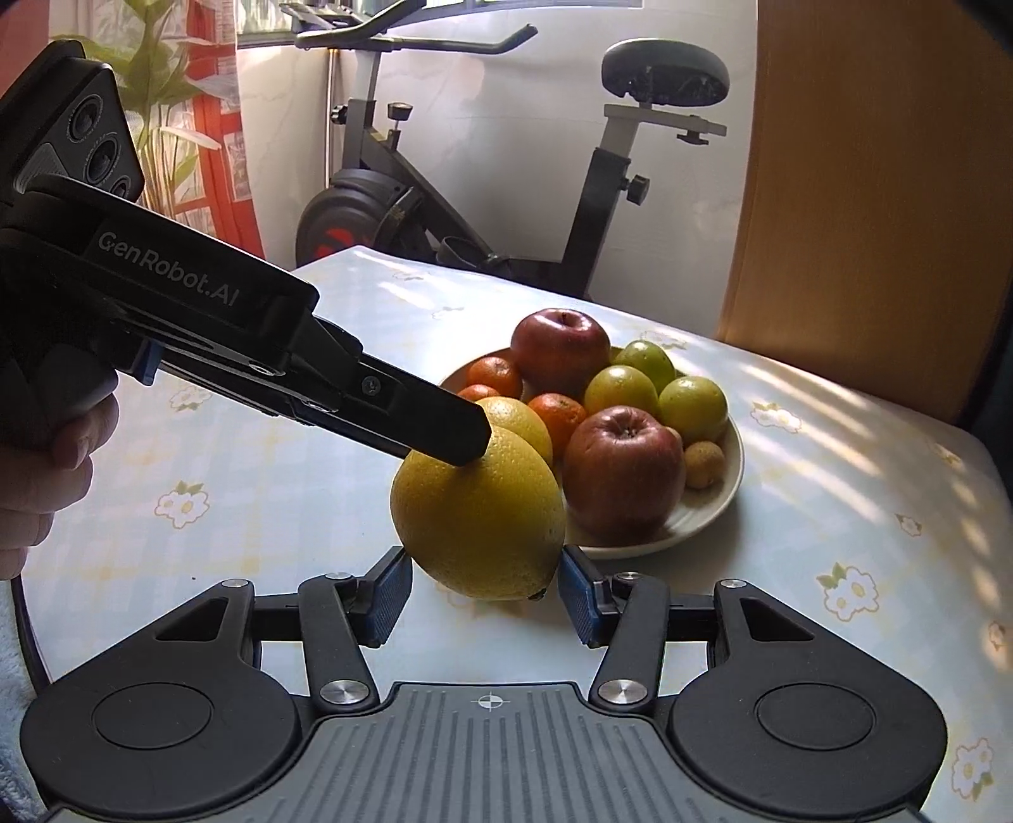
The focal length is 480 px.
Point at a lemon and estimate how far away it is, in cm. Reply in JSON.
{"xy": [483, 527], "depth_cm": 12.2}
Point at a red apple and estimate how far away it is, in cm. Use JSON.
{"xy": [624, 467], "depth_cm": 20.8}
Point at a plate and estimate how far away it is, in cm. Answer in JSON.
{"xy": [691, 507], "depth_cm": 24.8}
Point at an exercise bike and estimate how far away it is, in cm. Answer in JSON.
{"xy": [381, 204], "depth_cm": 94.8}
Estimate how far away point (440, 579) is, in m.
0.134
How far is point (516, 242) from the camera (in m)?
1.168
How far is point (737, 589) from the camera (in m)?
0.081
